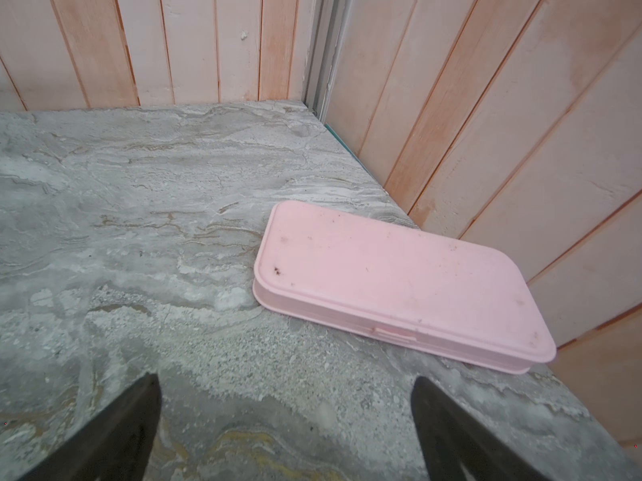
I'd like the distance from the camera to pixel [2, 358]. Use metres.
Around 0.131 m
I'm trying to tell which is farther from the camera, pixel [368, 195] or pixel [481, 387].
Pixel [368, 195]
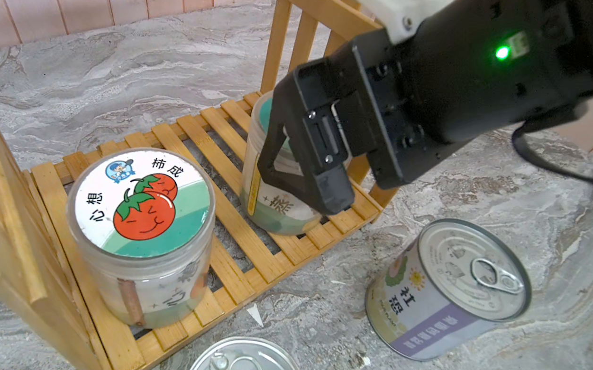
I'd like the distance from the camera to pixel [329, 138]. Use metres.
Around 0.165 m
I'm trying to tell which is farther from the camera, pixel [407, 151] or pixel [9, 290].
Pixel [407, 151]
